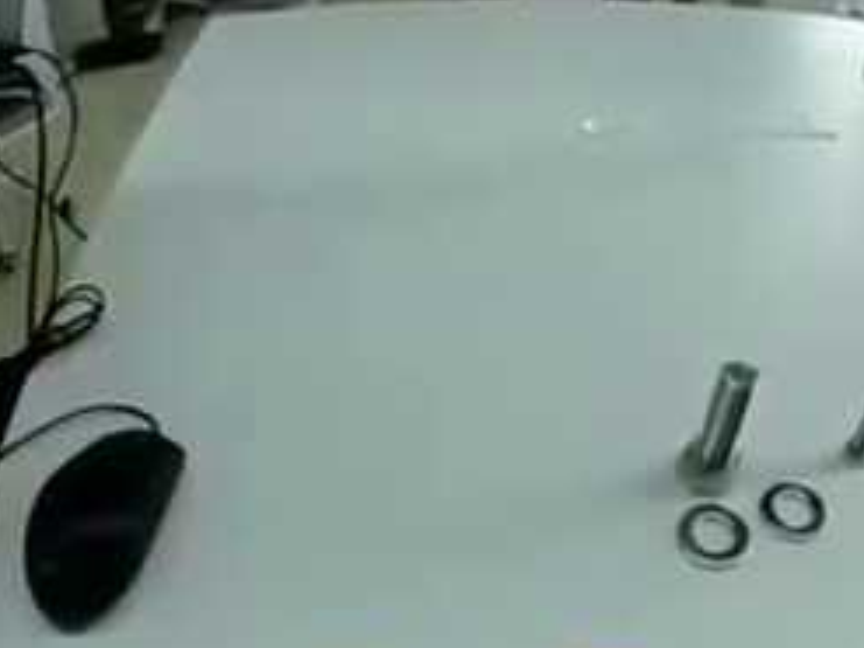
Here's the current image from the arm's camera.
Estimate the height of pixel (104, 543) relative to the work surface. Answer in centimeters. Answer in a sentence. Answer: Its height is 2.4 cm.
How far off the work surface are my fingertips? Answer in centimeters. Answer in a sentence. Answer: The drop is 16.3 cm.
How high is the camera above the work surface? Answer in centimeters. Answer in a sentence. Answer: It's 28.1 cm up.
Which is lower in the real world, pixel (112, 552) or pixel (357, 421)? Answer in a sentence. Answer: It's pixel (357, 421).
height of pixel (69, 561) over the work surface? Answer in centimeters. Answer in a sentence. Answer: Its height is 2.6 cm.
